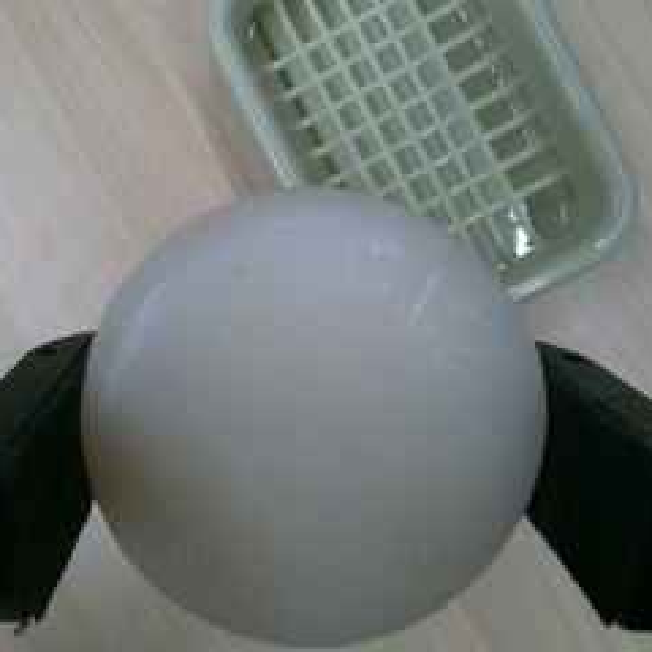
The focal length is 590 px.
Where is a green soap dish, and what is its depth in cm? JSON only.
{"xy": [427, 129], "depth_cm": 18.1}
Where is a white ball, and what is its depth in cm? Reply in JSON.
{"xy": [311, 414], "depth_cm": 7.4}
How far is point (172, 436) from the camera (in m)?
0.077
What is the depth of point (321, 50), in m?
0.180
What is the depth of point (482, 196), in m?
0.179
